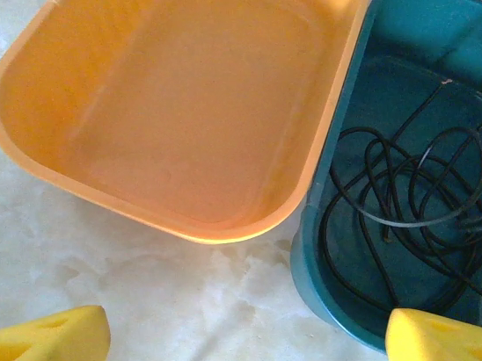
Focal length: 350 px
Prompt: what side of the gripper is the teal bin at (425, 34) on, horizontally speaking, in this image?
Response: right

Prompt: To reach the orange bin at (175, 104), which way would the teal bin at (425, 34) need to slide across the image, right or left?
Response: left

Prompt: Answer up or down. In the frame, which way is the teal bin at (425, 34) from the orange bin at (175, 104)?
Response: up

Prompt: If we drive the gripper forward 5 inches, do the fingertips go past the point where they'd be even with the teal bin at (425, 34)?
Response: no

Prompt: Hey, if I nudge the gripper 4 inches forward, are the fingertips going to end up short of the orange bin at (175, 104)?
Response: yes

